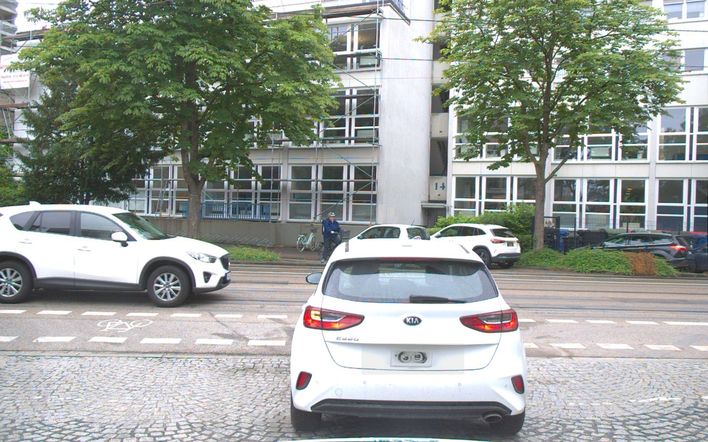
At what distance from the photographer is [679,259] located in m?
21.8

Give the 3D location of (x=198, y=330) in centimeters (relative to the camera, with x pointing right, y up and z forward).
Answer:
(-236, -158, 870)

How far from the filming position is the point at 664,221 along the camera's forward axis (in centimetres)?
3269

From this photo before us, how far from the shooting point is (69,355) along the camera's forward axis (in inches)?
283

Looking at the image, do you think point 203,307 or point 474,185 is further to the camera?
point 474,185

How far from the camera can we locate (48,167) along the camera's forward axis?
83.9ft

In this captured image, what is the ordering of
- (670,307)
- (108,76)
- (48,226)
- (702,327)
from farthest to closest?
1. (108,76)
2. (670,307)
3. (48,226)
4. (702,327)

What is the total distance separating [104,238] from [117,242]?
227mm

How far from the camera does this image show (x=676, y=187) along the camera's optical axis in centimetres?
3634

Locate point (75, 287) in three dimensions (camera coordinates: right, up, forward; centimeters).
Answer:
(-496, -117, 1038)

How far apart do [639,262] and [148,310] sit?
56.9 ft

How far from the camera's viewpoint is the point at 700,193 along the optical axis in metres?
35.9

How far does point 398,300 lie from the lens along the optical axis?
4120 mm

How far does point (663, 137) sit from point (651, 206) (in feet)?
18.8

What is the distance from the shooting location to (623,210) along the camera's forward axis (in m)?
33.5

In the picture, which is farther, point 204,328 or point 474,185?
point 474,185

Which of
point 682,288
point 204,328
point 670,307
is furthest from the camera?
point 682,288

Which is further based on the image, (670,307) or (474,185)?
(474,185)

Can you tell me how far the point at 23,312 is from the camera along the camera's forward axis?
967 centimetres

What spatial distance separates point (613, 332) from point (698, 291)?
298 inches

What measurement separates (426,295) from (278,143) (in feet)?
93.2

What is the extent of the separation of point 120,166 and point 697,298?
22678 mm

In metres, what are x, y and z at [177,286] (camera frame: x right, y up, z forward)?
(-3.25, -1.16, 10.58)
